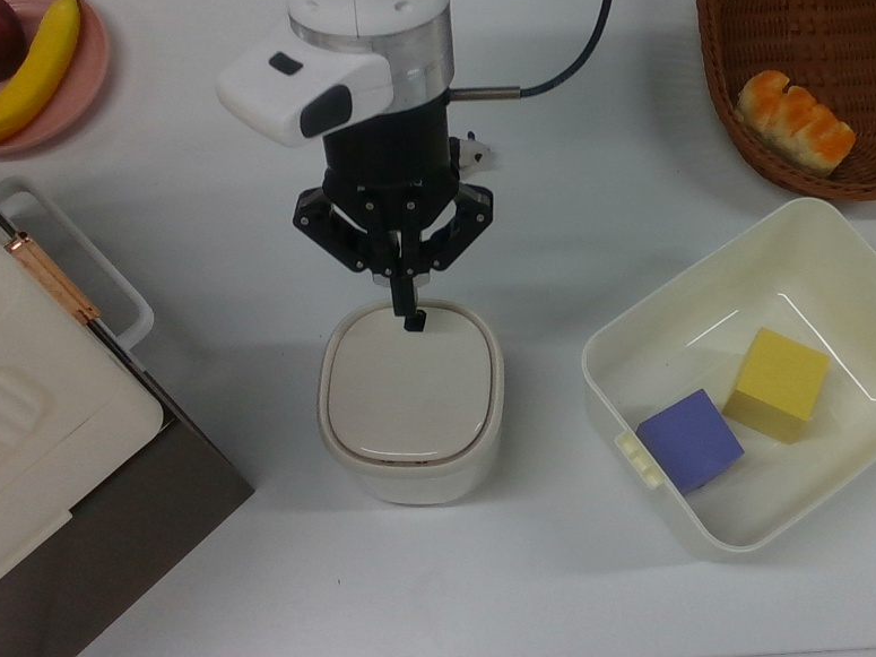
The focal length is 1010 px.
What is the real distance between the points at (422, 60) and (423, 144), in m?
0.057
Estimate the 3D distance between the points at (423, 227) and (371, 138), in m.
0.092
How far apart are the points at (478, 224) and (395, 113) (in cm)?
9.7
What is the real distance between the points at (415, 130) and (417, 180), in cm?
3.4
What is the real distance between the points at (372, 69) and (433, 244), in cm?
16.9
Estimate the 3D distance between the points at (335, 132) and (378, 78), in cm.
6.0
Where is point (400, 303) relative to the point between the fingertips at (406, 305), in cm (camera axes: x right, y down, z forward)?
-0.2, -0.2, -1.3
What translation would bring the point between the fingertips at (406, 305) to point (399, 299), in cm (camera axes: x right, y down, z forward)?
-0.2, -0.6, -2.0
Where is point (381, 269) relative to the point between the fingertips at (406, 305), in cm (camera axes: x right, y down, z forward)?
-1.1, -2.6, -3.9
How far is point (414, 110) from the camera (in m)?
0.574
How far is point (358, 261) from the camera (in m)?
0.655
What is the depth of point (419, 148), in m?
0.578
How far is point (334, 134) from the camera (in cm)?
57.3
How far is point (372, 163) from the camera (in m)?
0.575
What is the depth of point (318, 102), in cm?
51.2
